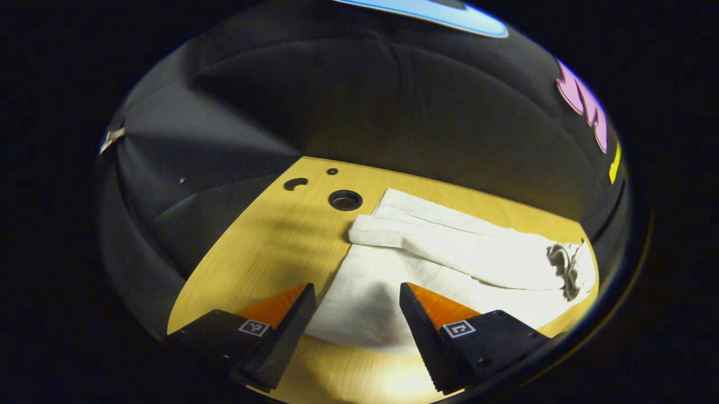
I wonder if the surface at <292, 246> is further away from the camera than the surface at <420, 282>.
yes
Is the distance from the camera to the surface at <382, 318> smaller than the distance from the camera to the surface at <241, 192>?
yes
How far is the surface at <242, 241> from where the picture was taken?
That's 19.8 centimetres.
